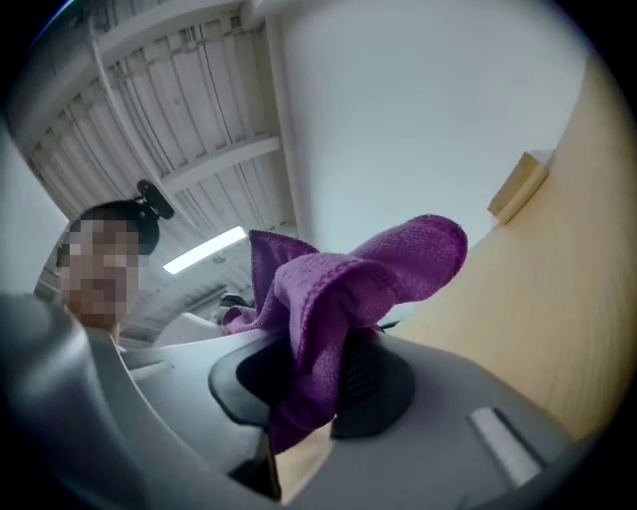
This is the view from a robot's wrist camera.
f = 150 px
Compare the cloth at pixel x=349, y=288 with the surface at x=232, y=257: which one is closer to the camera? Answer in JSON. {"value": "cloth at pixel x=349, y=288"}
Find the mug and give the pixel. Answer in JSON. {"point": null}
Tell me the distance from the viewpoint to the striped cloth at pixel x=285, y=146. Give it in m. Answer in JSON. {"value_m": null}
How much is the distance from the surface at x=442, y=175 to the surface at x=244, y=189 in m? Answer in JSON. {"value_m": 2.16}
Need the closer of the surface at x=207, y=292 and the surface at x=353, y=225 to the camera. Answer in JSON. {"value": "surface at x=353, y=225"}
